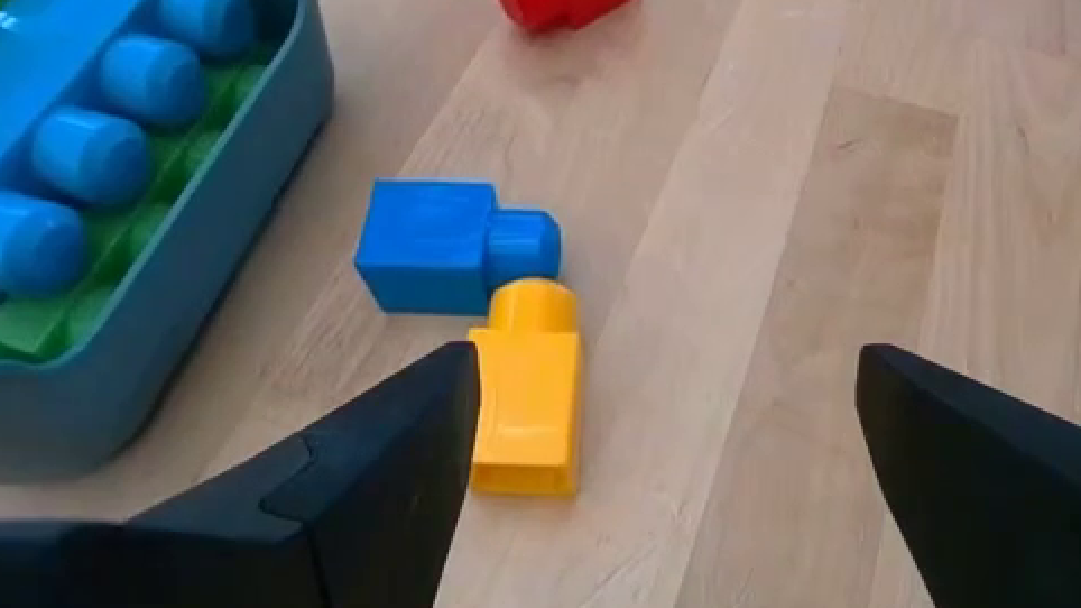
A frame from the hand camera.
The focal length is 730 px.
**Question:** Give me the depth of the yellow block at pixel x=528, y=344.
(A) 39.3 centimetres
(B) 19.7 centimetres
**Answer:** (B) 19.7 centimetres

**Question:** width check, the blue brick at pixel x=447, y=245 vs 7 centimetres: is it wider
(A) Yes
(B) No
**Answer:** (B) No

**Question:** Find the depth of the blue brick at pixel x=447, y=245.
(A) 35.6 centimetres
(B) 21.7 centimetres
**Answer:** (B) 21.7 centimetres

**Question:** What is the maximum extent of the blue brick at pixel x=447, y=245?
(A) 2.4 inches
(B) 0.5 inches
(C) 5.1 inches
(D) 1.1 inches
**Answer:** (A) 2.4 inches

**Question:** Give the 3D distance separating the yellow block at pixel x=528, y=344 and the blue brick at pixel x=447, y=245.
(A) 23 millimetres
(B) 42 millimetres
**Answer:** (B) 42 millimetres

